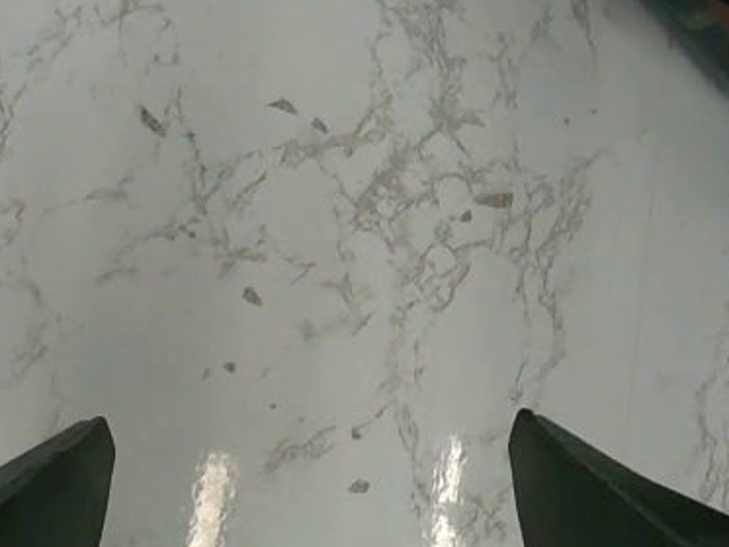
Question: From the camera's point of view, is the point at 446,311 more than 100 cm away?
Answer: no

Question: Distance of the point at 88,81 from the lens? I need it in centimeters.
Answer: approx. 32.4 cm

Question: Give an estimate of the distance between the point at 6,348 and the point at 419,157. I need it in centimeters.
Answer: approx. 21.8 cm

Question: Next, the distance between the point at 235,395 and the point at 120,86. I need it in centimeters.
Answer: approx. 14.3 cm

